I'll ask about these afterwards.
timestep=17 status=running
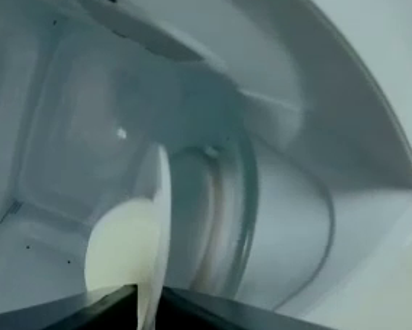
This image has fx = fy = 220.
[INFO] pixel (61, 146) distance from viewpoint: 24.9 cm
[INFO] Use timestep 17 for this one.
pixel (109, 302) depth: 7.4 cm
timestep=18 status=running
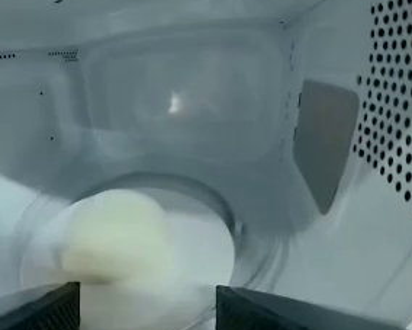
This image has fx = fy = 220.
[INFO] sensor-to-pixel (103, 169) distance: 27.9 cm
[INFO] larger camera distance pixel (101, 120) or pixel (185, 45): pixel (101, 120)
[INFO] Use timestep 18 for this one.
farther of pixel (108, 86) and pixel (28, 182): pixel (108, 86)
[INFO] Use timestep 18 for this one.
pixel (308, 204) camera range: 15.3 cm
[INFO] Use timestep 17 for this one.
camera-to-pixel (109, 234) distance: 11.5 cm
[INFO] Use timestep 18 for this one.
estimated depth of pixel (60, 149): 26.7 cm
